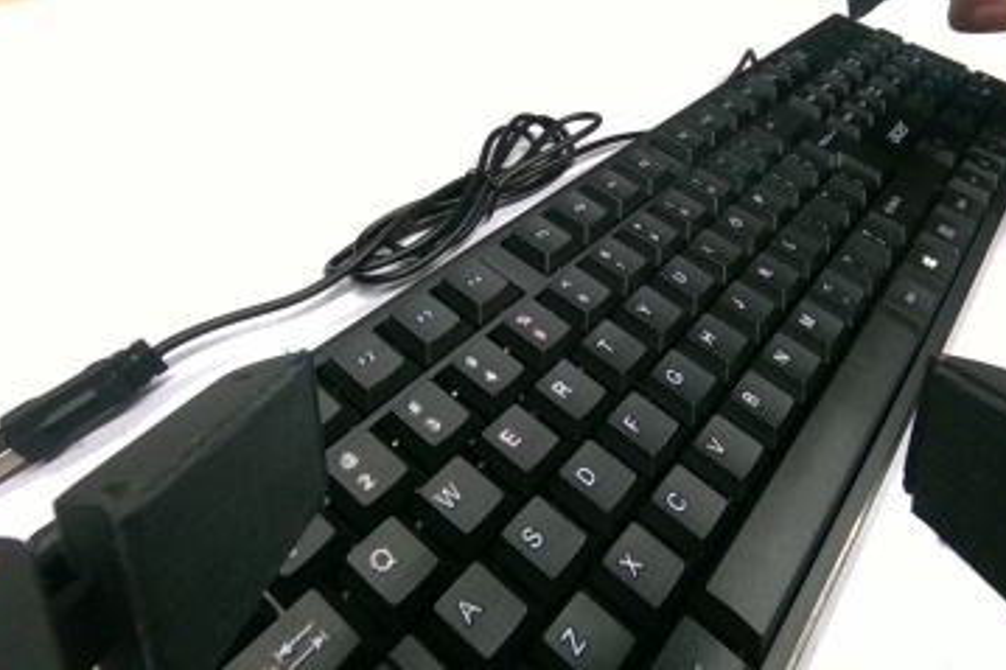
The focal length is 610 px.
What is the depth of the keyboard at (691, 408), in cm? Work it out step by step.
Actual span ≈ 13.1 cm
Edge pixels: (420, 284), (873, 491)
Span in the image = √((873 − 420)² + (491 − 284)²) = 498 px
Distance from the camera = focal length × actual span ÷ span in the image = 610 × 13.1 ÷ 498 = 16.0 cm
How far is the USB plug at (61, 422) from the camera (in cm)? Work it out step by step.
Actual span ≈ 1.3 cm
Edge pixels: (45, 394), (72, 440)
Span in the image = √((72 − 45)² + (440 − 394)²) = 53 px
Distance from the camera = focal length × actual span ÷ span in the image = 610 × 1.3 ÷ 53 = 15.0 cm
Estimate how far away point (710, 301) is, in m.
0.186
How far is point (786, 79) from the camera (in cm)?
28.3
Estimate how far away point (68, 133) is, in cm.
22.5
